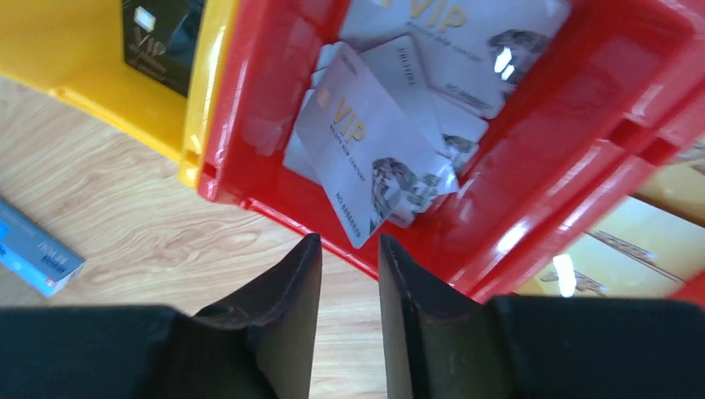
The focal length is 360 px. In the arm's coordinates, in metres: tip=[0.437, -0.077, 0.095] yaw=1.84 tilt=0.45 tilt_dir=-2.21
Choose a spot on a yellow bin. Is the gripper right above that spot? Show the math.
Yellow bin: pixel (60, 35)
Spot straight below the gripper: (375, 167)
Error right in the image ≈ -0.156 m
Error up in the image ≈ 0.074 m
Image right, in the arm's axes = (cos(yaw), sin(yaw)) = (cos(1.84), sin(1.84)) = (-0.266, 0.964)
Image up, in the arm's axes = (-sin(yaw), cos(yaw)) = (-0.964, -0.266)
Move = error right × image right + error up × image up = -0.156 × (-0.266, 0.964) + 0.074 × (-0.964, -0.266) = (-0.030, -0.170) m
Goal = tip + move = (0.437, -0.077) + (-0.030, -0.170) = (0.407, -0.247) m
Distance to move = √((-0.030)² + (-0.170)²) = 0.173 m
Lined up (within 0.02 m)? 0.173 ≥ 0.02, so no
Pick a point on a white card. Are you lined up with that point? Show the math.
White card: pixel (483, 37)
Spot straight below the gripper: (375, 167)
Error right in the image ≈ 0.049 m
Error up in the image ≈ 0.072 m
Image right, in the arm's axes = (cos(yaw), sin(yaw)) = (cos(1.84), sin(1.84)) = (-0.266, 0.964)
Image up, in the arm's axes = (-sin(yaw), cos(yaw)) = (-0.964, -0.266)
Move = error right × image right + error up × image up = 0.049 × (-0.266, 0.964) + 0.072 × (-0.964, -0.266) = (-0.082, 0.028) m
Goal = tip + move = (0.437, -0.077) + (-0.082, 0.028) = (0.355, -0.049) m
Distance to move = √((-0.082)² + 0.028²) = 0.087 m
Lined up (within 0.02 m)? 0.087 ≥ 0.02, so no
